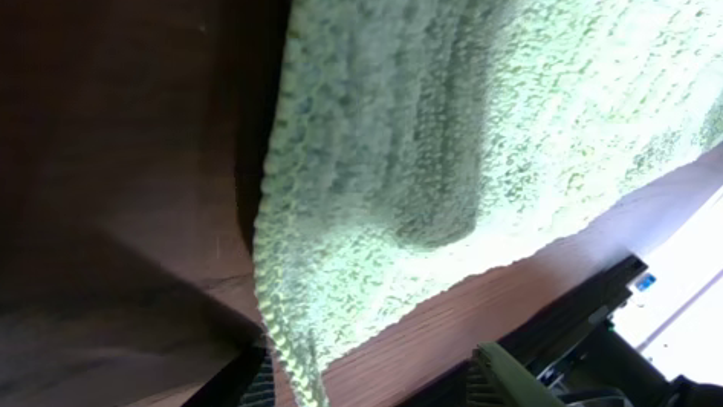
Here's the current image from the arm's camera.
Aligning with the cloth at (531,55). Lateral correction? Vertical correction? Reply in plain English.
Answer: Jog 1.2 in right and 2.2 in up.
Distance the end effector must still advance to come level with the cloth at (531,55)? Reply in plain English.
Answer: 0.5 in.
